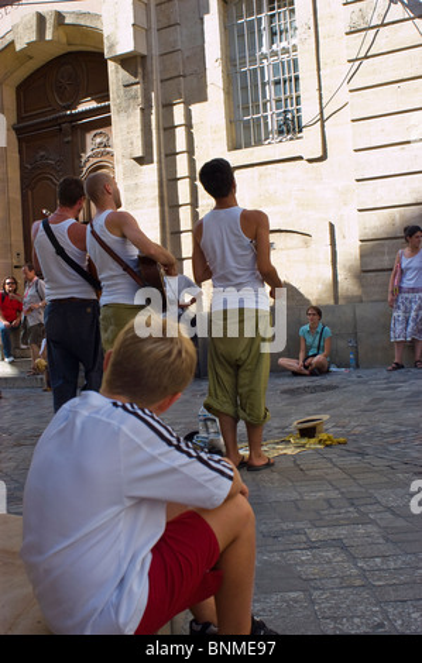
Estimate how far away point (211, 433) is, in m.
5.00
